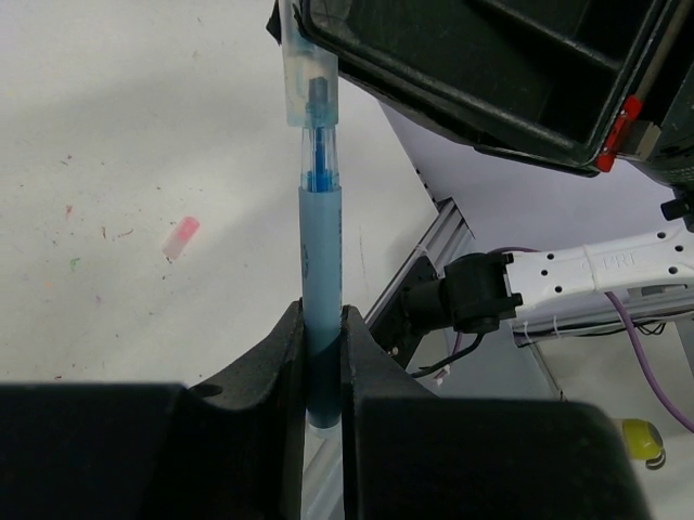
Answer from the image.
Q1. Work out how far point (61,113) is from the camera's viewpoint. A rough figure will do.
A1. 0.32 m

Q2. Can you tell how far point (79,338) is from the camera? A rough figure will do.
A2. 0.29 m

Q3. Of the two, point (655,218) and point (297,173), which one is farther back?
A3. point (655,218)

Q4. What is the depth value of point (270,191)? A rough figure will do.
A4. 0.45 m

